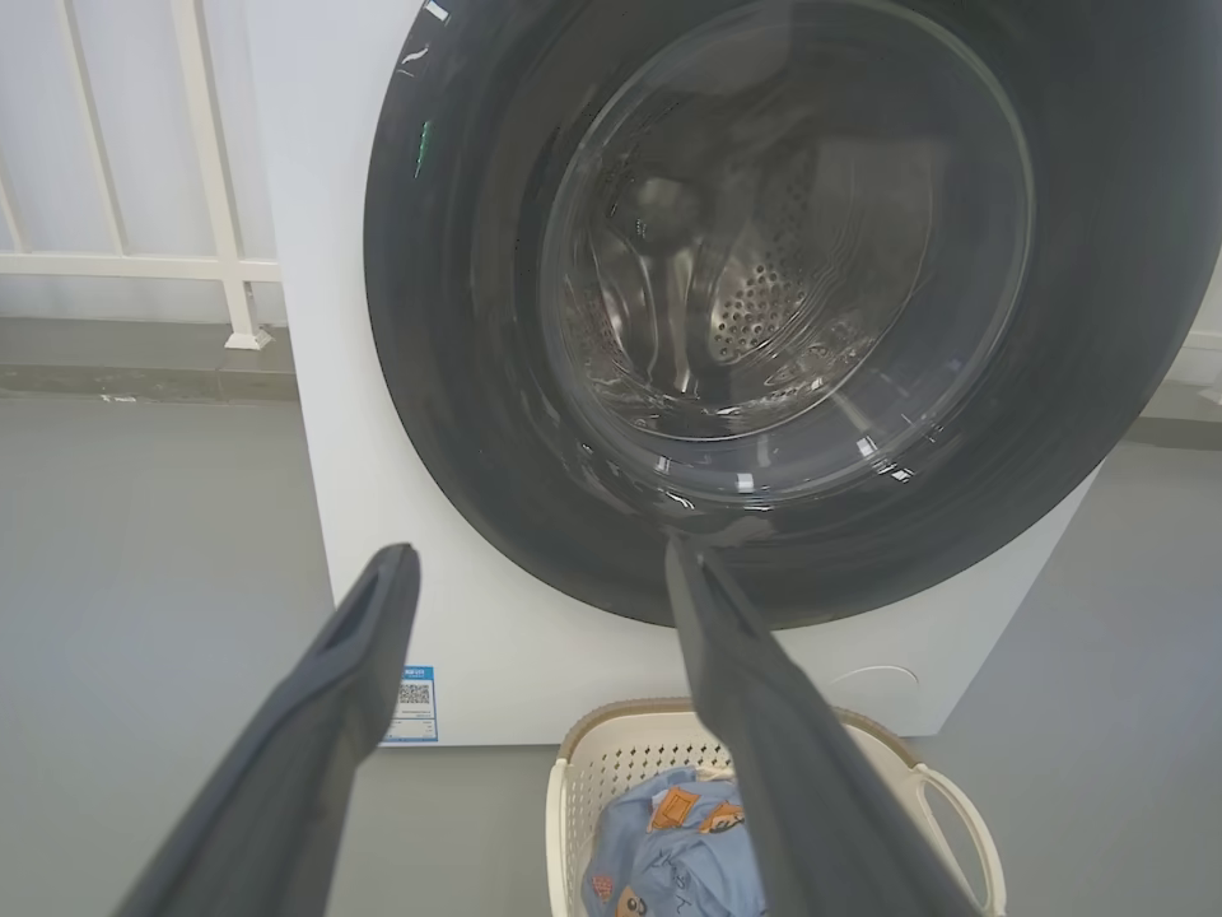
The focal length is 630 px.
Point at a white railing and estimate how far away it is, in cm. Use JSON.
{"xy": [1, 261], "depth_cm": 98.8}
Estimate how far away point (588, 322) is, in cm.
41.2
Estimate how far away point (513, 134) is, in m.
0.312
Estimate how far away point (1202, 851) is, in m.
0.547
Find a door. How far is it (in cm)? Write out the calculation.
Position in the image: (461, 422)
Edge pixels: (369, 314), (1195, 314)
Size in pixels = 1195 − 369 = 826 px
True size ≈ 46.6 cm
Depth = focal length × true size / size in pixels = 630 × 46.6 / 826 = 35.5 cm
